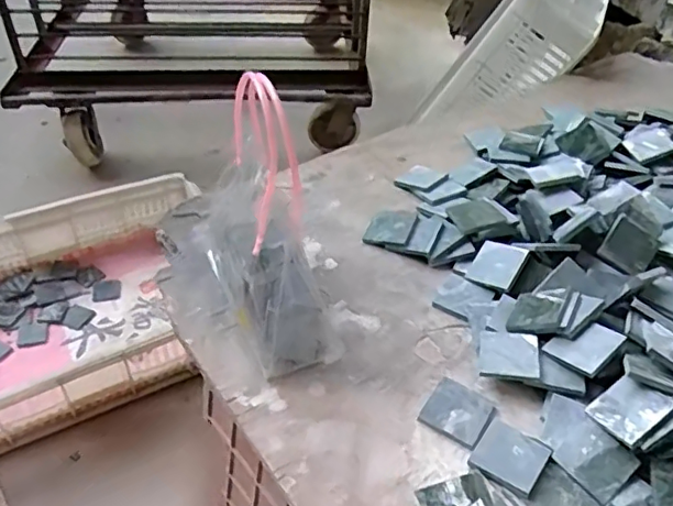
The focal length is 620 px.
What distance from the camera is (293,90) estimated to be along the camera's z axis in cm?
125.5

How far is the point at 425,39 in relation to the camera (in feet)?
6.03

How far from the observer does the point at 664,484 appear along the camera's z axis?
44.4 cm

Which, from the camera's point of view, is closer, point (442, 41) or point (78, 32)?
point (78, 32)

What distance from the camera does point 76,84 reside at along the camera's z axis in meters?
1.10

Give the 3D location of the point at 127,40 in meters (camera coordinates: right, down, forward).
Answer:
(-0.476, -0.484, 1.407)

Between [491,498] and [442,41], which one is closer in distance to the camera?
[491,498]

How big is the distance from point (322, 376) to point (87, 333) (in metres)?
0.66

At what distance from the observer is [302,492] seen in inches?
18.05

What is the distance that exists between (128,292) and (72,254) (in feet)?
0.39

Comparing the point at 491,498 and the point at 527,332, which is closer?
the point at 491,498

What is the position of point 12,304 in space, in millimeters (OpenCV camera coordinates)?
(-545, 86, 1042)

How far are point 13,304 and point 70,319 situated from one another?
0.311 feet

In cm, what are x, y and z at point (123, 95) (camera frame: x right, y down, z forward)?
(-40.4, -30.0, 117.6)

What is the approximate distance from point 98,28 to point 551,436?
1.22 metres

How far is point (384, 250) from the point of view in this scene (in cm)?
64.0

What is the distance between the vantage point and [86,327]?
1.05 meters

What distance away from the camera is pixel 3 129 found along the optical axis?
1196 millimetres

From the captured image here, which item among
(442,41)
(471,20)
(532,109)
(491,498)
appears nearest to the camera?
(491,498)

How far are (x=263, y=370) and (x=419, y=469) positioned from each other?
15.0cm

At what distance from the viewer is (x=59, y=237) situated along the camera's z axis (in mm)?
1070

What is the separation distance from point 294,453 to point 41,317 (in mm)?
724

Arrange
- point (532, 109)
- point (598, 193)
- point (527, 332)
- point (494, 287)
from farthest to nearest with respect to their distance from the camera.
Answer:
point (532, 109) > point (598, 193) > point (494, 287) > point (527, 332)
